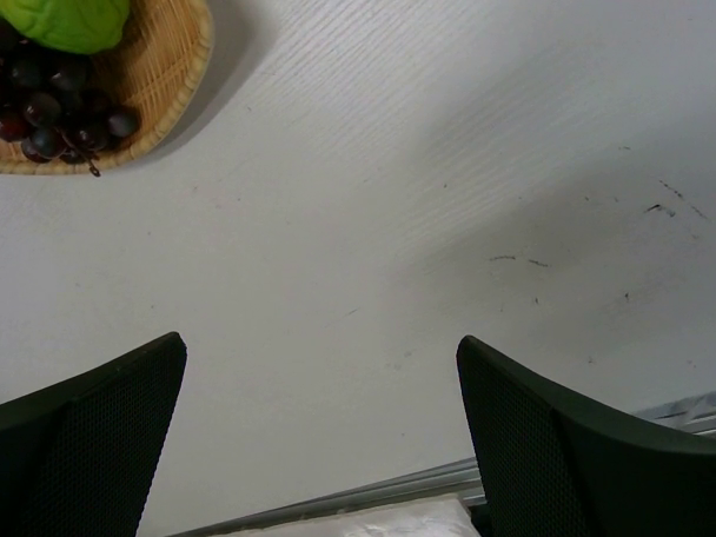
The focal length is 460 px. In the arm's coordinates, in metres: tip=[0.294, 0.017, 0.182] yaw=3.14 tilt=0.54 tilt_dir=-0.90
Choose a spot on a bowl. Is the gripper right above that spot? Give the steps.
Bowl: at (170, 77)
Where the gripper would land: (424, 202)
Offset right in the image ≈ -0.160 m
Offset up in the image ≈ 0.071 m
Image right, in the arm's axes = (cos(yaw), sin(yaw)) = (cos(3.14), sin(3.14)) = (-1.000, 0.002)
Image up, in the arm's axes = (-sin(yaw), cos(yaw)) = (-0.002, -1.000)
Move = offset right · image right + offset up · image up = -0.160 · (-1.000, 0.002) + 0.071 · (-0.002, -1.000) = (0.160, -0.071) m
New position = tip + move = (0.294, 0.017) + (0.160, -0.071) = (0.454, -0.054) m
Distance to move = √(0.160² + (-0.071)²) = 0.175 m
Lined up (within 0.02 m)? 0.175 ≥ 0.02, so no
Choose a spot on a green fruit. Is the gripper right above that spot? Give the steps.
Green fruit: at (63, 19)
Where the gripper would land: (424, 202)
Offset right in the image ≈ -0.190 m
Offset up in the image ≈ 0.100 m
Image right, in the arm's axes = (cos(yaw), sin(yaw)) = (cos(3.14), sin(3.14)) = (-1.000, 0.002)
Image up, in the arm's axes = (-sin(yaw), cos(yaw)) = (-0.002, -1.000)
Move = offset right · image right + offset up · image up = -0.190 · (-1.000, 0.002) + 0.100 · (-0.002, -1.000) = (0.190, -0.100) m
New position = tip + move = (0.294, 0.017) + (0.190, -0.100) = (0.484, -0.083) m
Distance to move = √(0.190² + (-0.100)²) = 0.215 m
Lined up (within 0.02 m)? 0.215 ≥ 0.02, so no
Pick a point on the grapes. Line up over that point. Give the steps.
Grapes: at (34, 106)
Where the gripper would land: (424, 202)
Offset right in the image ≈ -0.220 m
Offset up in the image ≈ 0.056 m
Image right, in the arm's axes = (cos(yaw), sin(yaw)) = (cos(3.14), sin(3.14)) = (-1.000, 0.002)
Image up, in the arm's axes = (-sin(yaw), cos(yaw)) = (-0.002, -1.000)
Move = offset right · image right + offset up · image up = -0.220 · (-1.000, 0.002) + 0.056 · (-0.002, -1.000) = (0.220, -0.056) m
New position = tip + move = (0.294, 0.017) + (0.220, -0.056) = (0.514, -0.039) m
Distance to move = √(0.220² + (-0.056)²) = 0.227 m
Lined up already (within 0.02 m)? 0.227 ≥ 0.02, so no
